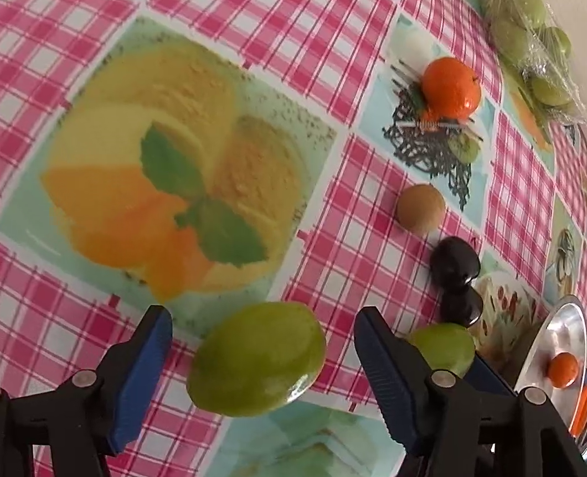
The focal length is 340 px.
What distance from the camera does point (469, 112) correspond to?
0.605 feet

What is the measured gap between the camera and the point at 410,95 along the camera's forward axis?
19.2cm

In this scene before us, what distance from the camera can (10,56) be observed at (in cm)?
9.5

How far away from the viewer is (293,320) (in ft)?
0.371

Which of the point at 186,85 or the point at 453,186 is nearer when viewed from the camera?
the point at 186,85

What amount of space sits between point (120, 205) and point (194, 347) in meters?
0.064

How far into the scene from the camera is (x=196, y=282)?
12.9 cm

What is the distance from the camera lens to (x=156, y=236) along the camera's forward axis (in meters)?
0.124

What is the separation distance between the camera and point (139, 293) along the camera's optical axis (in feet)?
0.391

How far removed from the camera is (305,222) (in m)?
0.152

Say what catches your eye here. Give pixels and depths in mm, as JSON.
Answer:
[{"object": "round green fruit", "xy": [257, 359], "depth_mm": 105}]

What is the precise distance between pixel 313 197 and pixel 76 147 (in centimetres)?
10.5

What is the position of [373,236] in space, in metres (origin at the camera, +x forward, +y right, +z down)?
(0.168, 0.040, -0.001)

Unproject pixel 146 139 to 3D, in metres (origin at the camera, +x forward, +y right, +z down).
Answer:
(0.124, -0.059, -0.040)

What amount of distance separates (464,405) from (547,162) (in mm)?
329

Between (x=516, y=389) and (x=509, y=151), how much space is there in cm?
18.8

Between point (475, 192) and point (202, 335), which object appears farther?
point (475, 192)

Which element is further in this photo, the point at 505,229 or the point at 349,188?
the point at 505,229
